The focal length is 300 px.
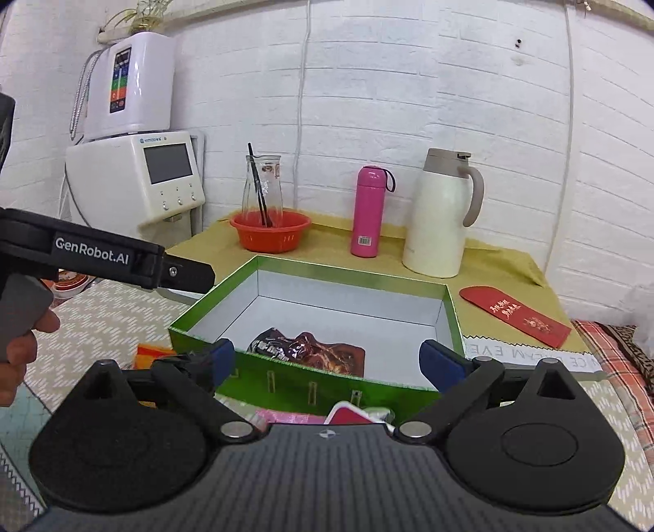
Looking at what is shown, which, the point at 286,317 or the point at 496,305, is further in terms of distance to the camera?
the point at 496,305

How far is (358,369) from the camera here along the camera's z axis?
31.7 cm

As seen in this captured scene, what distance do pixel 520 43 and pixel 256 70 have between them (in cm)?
66.9

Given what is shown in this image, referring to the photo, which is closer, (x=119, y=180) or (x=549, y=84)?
(x=549, y=84)

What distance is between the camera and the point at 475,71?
0.53m

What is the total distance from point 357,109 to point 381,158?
0.13 metres

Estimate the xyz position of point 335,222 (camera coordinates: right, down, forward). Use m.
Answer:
(0.020, -0.107, 0.737)

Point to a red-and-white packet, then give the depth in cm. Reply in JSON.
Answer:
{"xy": [351, 415], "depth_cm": 19.4}

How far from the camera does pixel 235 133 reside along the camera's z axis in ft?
2.43

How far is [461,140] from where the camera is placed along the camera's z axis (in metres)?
0.60

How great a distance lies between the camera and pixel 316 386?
0.23m

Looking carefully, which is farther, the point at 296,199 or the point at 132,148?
the point at 296,199

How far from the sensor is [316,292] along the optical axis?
1.437ft

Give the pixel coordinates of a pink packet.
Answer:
(286, 417)

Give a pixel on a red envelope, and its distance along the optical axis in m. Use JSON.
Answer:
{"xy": [514, 315], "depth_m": 0.453}

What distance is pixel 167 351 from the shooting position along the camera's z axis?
0.27 metres

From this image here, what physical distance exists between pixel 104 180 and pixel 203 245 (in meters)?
0.35

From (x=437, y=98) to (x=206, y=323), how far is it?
0.64m

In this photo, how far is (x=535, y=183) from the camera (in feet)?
1.89

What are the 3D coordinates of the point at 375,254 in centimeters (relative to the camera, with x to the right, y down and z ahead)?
(10.6, -2.7, 67.7)

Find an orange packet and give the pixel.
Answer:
(149, 355)
